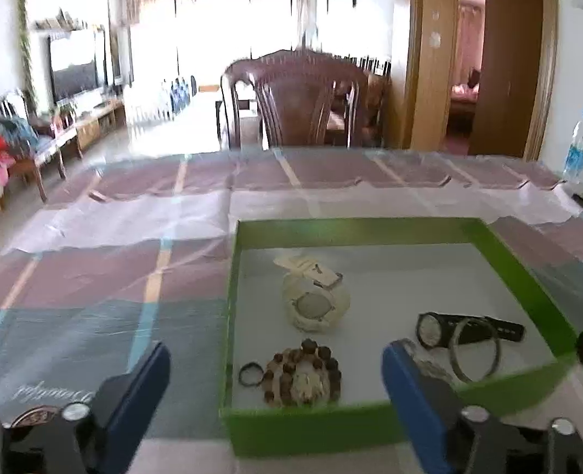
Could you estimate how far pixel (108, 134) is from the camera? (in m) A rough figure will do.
4.0 m.
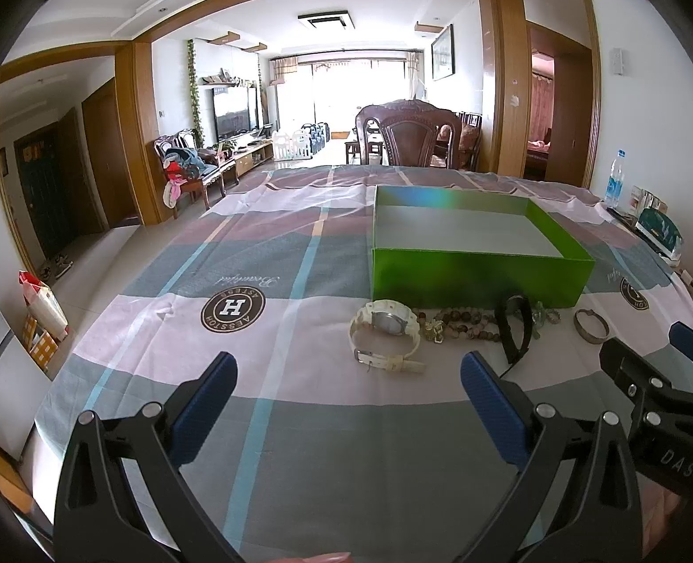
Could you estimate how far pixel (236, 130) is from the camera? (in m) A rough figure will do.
3.9 m.
